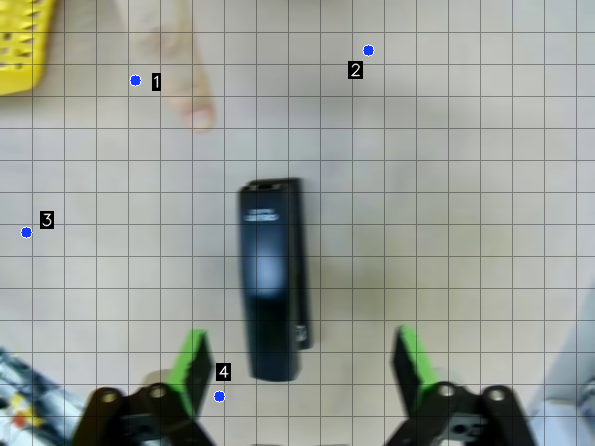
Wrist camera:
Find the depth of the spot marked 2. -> 6.9 inches
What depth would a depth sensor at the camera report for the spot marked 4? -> 10.6 inches
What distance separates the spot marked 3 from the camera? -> 10.4 inches
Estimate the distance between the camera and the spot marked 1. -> 8.0 inches
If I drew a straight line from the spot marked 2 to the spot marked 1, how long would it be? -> 6.2 inches
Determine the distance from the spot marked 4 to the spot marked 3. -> 9.9 inches
